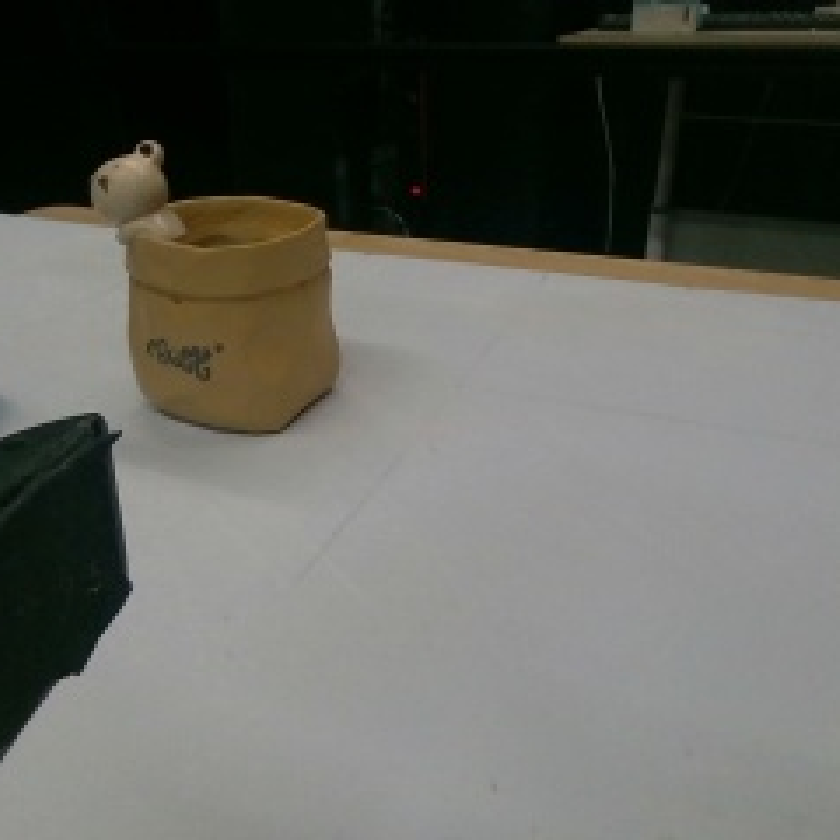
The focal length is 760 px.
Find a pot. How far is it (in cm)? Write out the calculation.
Location: (232, 316)
Edge pixels: (129, 319), (329, 311)
Span in the image = sqrt((329 - 129)^2 + (319 - 311)^2) = 200 px
Actual span ≈ 7.8 cm
Depth = focal length * actual span / span in the image = 760 * 7.8 / 200 = 29.6 cm
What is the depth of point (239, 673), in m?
0.199
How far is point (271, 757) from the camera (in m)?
0.177
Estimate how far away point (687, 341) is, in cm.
36.8
